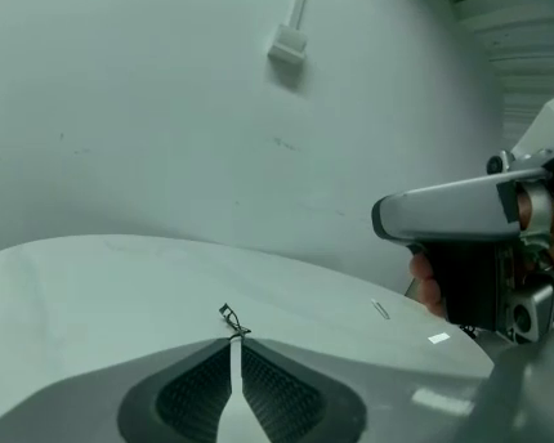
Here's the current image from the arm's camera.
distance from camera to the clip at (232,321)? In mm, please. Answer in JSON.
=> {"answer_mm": 251}
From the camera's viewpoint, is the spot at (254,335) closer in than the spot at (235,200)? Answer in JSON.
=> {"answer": true}
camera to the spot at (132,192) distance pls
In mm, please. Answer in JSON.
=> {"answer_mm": 390}
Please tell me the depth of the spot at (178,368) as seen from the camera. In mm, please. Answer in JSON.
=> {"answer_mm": 57}
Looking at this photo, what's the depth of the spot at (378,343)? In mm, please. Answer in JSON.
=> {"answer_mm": 319}
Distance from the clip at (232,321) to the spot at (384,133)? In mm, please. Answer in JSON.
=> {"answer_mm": 723}
